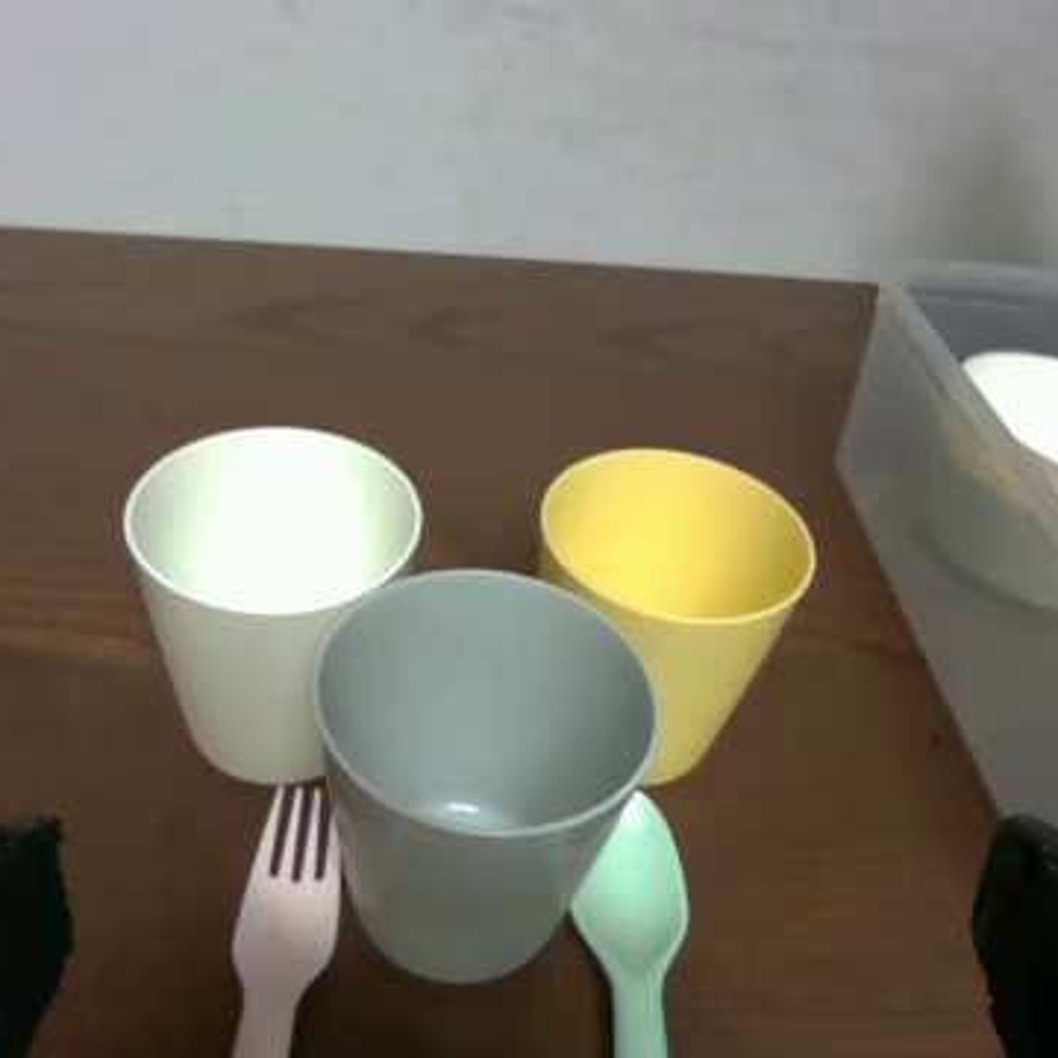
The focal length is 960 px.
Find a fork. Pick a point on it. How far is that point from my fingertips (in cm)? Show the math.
Where the fingertips would meet: pixel (501, 869), depth ≈ 9.5 cm
Fork: pixel (289, 900), depth ≈ 25.2 cm
Forward = object depth - fingertip depth = 25.2 - 9.5 = 15.7 cm
Right of the fingertips ≈ -5.8 cm
Down from the fingertips ≈ 6.4 cm
Straight-line distance = √(forward² + right² + down²) = √(15.7² + (-5.8)² + 6.4²) = 17.9 cm
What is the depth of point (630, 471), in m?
0.292
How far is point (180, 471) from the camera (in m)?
0.262
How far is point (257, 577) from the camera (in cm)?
29.6
